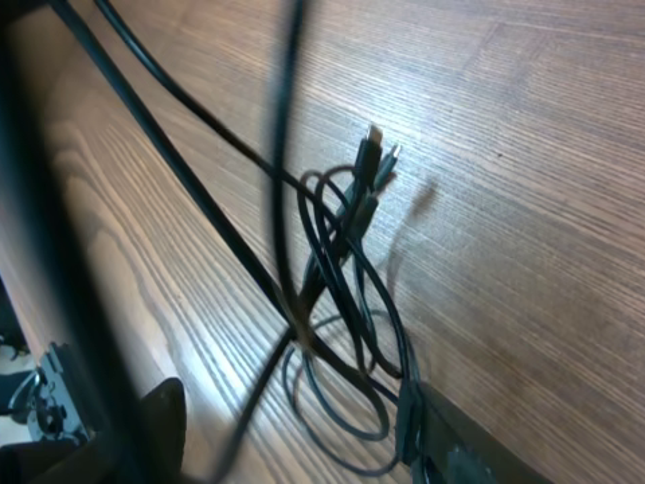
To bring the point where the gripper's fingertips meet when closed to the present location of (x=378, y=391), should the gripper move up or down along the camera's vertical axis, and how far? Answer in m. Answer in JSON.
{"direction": "down", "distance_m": 0.059}

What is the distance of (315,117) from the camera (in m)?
0.36

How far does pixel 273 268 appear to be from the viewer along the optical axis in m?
0.34

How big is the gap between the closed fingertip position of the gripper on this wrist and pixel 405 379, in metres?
0.19

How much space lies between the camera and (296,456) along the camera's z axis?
0.957 ft

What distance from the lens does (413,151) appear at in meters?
0.31

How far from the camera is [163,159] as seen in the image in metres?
0.46

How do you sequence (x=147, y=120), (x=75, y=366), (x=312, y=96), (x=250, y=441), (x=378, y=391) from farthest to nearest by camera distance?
(x=147, y=120)
(x=75, y=366)
(x=312, y=96)
(x=250, y=441)
(x=378, y=391)

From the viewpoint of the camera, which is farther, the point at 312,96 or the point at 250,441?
the point at 312,96

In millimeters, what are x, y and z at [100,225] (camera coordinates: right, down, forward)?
(-259, -20, 490)

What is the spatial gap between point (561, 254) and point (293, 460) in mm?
210

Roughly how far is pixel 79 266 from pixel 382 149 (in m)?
0.38

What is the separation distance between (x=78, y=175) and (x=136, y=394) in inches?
12.37

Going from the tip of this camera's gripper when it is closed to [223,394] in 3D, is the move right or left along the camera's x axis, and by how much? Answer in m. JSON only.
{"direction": "left", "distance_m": 0.072}

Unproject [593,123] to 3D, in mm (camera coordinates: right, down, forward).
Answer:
(153, -67, 253)

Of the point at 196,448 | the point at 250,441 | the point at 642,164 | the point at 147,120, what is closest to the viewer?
the point at 642,164

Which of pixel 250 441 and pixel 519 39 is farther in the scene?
pixel 250 441

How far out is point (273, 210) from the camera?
0.36 meters

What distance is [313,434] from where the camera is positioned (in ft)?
0.95

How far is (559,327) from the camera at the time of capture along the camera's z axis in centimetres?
23.5

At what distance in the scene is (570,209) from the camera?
247 mm

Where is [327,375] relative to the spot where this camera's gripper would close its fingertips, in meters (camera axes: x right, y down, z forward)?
(0.008, 0.056, 0.201)

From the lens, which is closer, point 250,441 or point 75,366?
point 250,441

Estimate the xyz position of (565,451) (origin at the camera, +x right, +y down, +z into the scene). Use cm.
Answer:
(11.9, 10.3, 22.0)

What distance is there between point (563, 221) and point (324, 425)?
0.19 metres

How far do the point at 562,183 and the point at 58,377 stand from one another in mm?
456

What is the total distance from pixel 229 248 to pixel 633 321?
280 mm
